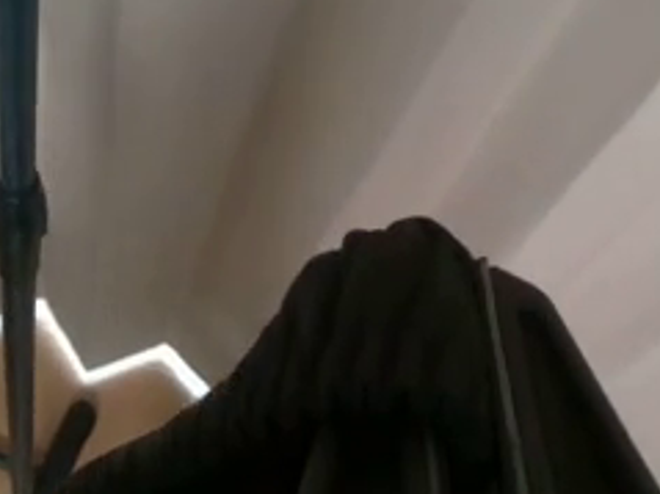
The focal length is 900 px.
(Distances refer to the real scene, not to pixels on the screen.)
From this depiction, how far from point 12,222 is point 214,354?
0.736 meters

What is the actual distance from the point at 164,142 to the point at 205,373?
20.62 inches

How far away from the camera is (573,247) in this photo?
2.670 feet

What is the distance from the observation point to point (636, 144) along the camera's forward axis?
0.688 meters

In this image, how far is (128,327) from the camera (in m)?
1.210

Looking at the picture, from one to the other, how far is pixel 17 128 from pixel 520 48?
0.365 meters

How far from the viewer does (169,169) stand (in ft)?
2.940

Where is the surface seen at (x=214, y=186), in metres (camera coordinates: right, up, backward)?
(-0.114, 0.059, -0.922)

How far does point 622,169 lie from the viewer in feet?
2.336

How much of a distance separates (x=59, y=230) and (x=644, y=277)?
0.608 meters

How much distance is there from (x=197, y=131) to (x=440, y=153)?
0.752 ft

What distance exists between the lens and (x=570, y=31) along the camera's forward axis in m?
0.632

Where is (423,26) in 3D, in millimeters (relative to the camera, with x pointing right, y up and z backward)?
(70, 160, -671)

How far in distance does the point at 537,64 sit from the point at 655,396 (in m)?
0.491

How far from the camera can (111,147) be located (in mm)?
854

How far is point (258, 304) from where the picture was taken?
1.078 meters

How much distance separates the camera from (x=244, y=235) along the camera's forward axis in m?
0.993

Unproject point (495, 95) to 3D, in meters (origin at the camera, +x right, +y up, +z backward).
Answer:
(0.129, 0.116, -0.701)
